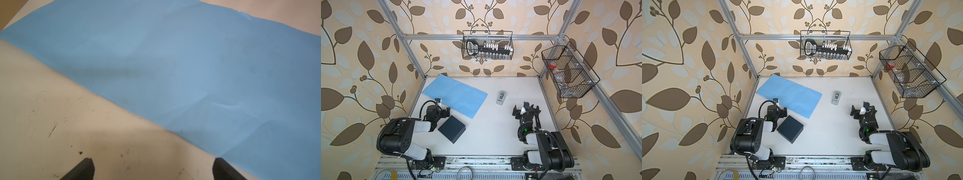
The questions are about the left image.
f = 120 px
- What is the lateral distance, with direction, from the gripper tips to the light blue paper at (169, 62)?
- 26 mm right or so.
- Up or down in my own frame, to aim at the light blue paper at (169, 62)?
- Needs to go up.
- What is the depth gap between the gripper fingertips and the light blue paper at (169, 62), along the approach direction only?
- The light blue paper at (169, 62) is 130 mm ahead.
